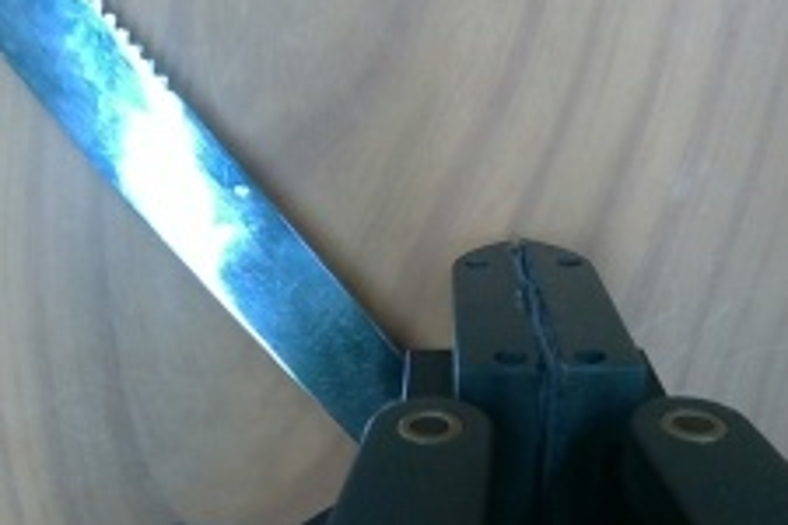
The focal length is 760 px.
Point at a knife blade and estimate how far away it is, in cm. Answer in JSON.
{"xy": [78, 61], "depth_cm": 10.2}
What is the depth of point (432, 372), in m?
0.089
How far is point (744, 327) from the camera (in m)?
0.110
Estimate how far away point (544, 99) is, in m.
0.104
